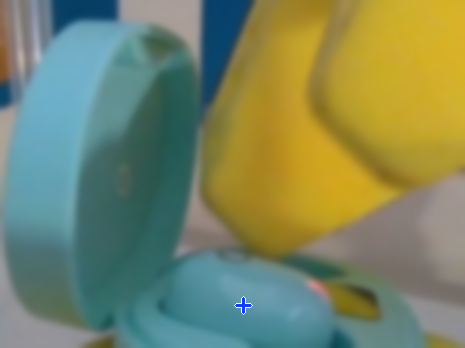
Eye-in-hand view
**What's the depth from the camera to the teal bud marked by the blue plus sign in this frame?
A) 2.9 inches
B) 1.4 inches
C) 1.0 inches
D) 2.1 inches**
A

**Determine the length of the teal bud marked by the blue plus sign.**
0.9 inches

